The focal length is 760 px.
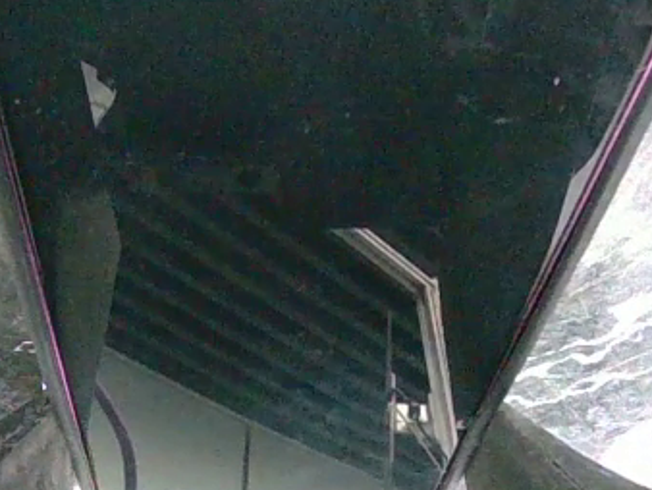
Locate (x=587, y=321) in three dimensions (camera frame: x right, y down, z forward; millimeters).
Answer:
(44, 13, 130)

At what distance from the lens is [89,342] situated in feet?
0.350

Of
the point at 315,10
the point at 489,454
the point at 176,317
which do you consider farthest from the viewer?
the point at 489,454

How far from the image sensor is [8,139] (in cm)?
8.3

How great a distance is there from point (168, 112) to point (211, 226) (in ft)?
0.054

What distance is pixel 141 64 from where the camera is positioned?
7.8 cm

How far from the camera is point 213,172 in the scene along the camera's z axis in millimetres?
87

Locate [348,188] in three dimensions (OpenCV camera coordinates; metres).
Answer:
(0.002, -0.006, 0.089)

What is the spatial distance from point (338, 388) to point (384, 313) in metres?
0.018

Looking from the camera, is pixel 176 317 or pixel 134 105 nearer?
pixel 134 105

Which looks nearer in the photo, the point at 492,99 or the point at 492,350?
the point at 492,99

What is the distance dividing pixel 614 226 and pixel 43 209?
0.081 metres

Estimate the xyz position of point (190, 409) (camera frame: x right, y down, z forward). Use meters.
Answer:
(-0.022, 0.026, 0.118)

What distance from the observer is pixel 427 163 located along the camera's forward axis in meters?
0.087

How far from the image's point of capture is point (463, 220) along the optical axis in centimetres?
9.3

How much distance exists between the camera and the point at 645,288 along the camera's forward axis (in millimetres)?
125

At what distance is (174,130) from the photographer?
83mm

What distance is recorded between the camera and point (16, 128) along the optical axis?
0.082 meters

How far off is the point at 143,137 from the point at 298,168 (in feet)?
0.058

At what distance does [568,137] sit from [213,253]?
0.144 feet

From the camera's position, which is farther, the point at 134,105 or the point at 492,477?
the point at 492,477

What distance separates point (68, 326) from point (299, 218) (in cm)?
3.8

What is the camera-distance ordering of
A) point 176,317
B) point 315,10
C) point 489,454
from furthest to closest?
point 489,454, point 176,317, point 315,10
